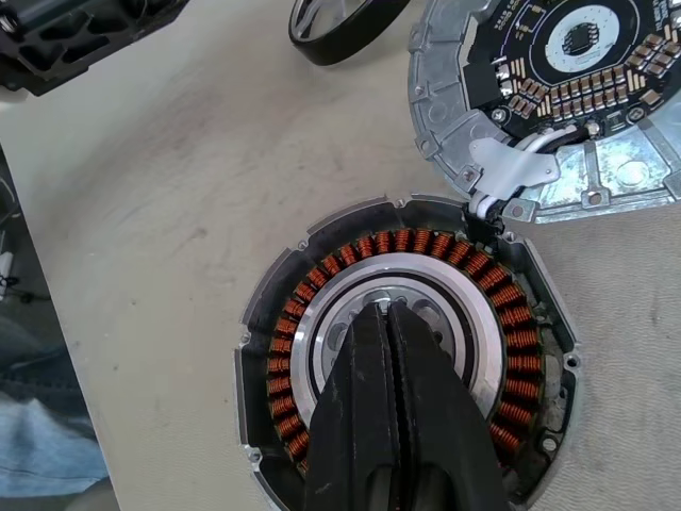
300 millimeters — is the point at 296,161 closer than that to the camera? Yep
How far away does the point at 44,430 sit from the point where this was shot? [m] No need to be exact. It's about 0.88 meters away.
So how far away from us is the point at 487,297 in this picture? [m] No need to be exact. Approximately 0.11 meters.
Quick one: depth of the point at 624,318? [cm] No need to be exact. Depth: 11 centimeters.
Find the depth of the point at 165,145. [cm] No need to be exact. 25 centimeters or so.
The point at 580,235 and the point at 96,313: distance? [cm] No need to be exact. The distance is about 22 centimeters.
